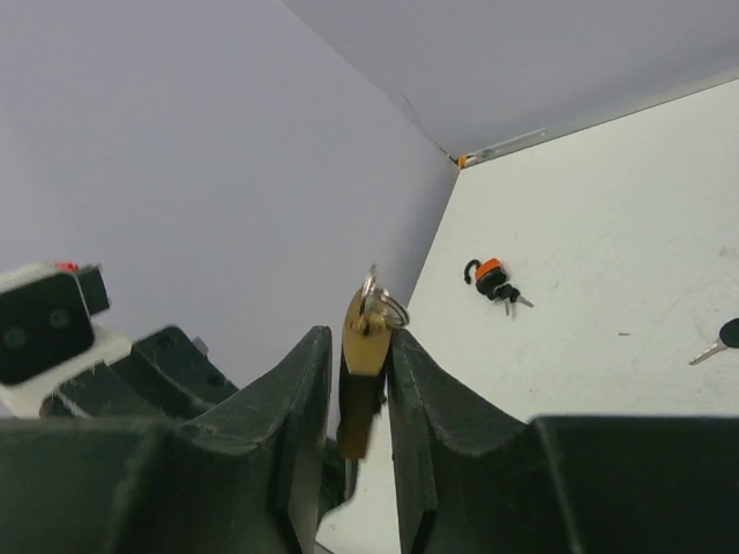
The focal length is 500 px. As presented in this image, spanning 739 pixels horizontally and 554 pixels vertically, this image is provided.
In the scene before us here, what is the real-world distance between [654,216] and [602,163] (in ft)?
0.474

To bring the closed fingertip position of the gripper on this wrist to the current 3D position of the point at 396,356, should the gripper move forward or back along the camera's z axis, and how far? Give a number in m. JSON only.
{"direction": "back", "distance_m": 0.030}

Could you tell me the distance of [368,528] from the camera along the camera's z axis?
26.34 inches

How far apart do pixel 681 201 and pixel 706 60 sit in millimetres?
221

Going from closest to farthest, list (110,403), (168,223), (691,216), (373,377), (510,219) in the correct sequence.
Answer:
(373,377)
(110,403)
(691,216)
(168,223)
(510,219)

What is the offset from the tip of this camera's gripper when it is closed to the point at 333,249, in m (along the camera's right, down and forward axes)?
(-0.058, -0.064, 0.695)

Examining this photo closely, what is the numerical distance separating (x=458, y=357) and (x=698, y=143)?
0.403 m

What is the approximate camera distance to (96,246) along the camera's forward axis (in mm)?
632

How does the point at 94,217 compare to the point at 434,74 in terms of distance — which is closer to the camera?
the point at 94,217

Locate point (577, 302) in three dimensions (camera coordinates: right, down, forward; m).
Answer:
(0.254, 0.032, 0.610)

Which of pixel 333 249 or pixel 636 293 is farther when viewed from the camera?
pixel 333 249

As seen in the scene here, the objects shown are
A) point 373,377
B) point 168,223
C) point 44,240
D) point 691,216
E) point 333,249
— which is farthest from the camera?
point 333,249

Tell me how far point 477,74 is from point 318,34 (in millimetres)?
283

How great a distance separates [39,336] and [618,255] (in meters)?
0.590

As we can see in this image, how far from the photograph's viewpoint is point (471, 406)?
8.7cm

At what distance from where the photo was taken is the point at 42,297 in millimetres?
210

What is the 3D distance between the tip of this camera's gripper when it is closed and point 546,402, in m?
0.483

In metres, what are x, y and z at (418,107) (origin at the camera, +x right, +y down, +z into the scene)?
(0.092, -0.316, 0.934)

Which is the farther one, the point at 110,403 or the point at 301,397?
the point at 110,403

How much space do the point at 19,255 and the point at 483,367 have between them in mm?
589

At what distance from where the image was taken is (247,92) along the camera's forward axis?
77.4cm

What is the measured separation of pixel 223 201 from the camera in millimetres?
737

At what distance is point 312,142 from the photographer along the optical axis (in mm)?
836

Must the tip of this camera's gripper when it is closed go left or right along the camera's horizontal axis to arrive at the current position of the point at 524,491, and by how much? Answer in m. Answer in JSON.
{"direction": "right", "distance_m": 0.016}

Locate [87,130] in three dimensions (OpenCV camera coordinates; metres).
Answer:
(-0.362, -0.187, 0.636)

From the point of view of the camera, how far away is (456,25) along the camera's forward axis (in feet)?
2.449

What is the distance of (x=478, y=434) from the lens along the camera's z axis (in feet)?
0.239
